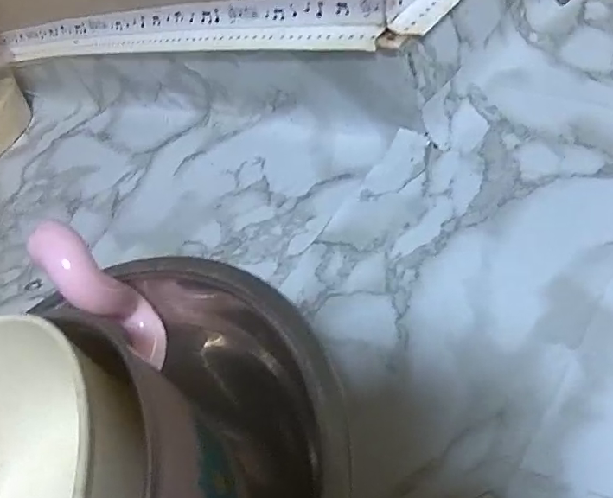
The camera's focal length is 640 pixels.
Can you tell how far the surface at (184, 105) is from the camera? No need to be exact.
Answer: 43 centimetres
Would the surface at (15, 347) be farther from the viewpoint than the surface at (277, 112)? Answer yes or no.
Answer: no
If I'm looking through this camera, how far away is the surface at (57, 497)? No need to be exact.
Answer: 18 centimetres
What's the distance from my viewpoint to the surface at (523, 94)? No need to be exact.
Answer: 32 centimetres
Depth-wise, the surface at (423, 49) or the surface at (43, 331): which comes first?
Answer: the surface at (43, 331)
